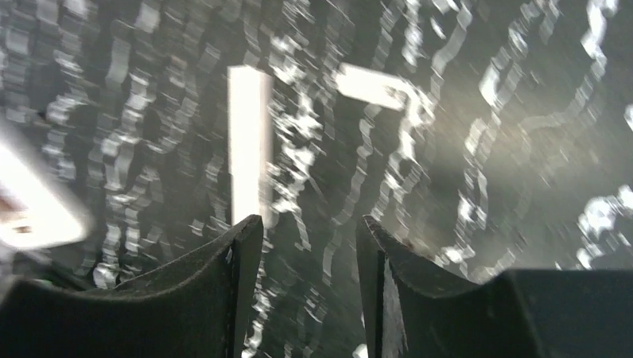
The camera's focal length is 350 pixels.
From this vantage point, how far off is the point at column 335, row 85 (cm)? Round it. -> Approximately 32cm.
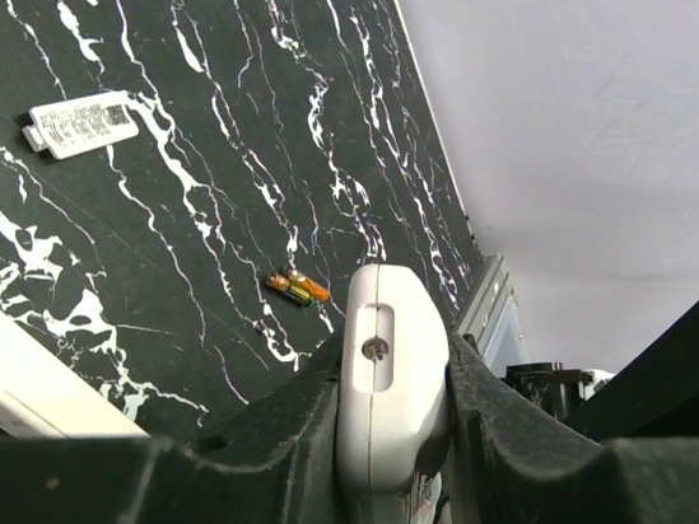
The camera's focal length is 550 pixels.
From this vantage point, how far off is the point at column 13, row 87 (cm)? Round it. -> Approximately 26cm.
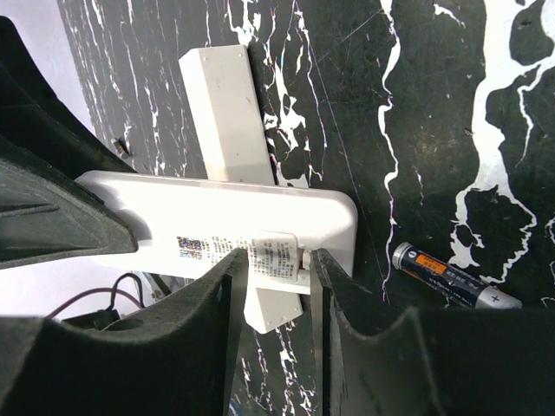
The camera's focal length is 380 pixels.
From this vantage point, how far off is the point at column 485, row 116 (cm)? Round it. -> Approximately 10cm.
